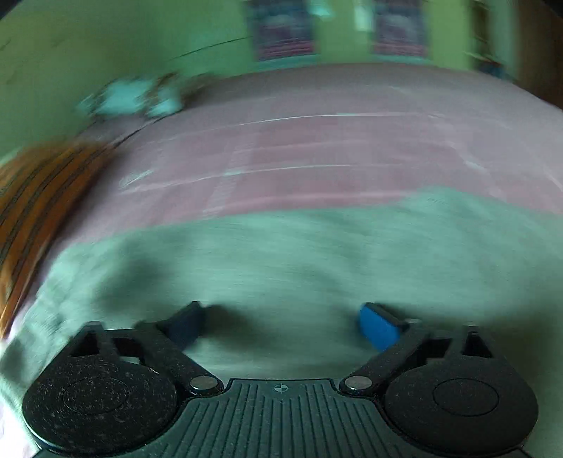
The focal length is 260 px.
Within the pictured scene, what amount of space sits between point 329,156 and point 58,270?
0.289 meters

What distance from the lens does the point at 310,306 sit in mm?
141

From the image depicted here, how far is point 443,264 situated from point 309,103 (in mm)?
399

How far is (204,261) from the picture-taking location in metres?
0.169

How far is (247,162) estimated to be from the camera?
308 mm

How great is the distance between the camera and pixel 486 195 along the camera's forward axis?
0.200 m

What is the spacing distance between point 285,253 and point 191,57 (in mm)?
1809

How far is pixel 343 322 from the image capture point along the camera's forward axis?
0.132 meters

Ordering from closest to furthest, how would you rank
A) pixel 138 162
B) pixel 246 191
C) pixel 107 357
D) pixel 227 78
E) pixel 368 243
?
pixel 107 357, pixel 368 243, pixel 246 191, pixel 138 162, pixel 227 78

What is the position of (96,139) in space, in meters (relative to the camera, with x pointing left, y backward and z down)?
(0.440, -0.482, -0.253)

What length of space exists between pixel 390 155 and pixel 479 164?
115 mm

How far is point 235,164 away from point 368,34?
62.88 inches

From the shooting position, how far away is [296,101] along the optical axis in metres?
0.453

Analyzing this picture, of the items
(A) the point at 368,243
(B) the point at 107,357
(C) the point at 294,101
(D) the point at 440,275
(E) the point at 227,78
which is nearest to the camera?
(B) the point at 107,357

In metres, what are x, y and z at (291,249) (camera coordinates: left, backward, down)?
(-0.007, -0.171, 0.002)

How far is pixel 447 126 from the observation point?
1.030ft

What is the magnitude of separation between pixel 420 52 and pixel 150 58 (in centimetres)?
168.1

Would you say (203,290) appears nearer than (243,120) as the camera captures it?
Yes

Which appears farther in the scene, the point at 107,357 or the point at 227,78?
the point at 227,78

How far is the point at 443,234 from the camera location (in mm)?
157

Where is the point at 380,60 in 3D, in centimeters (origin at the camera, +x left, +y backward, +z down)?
(-62.8, -129.3, -117.3)

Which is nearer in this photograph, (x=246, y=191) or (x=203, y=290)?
(x=203, y=290)

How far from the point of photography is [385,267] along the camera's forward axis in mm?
150
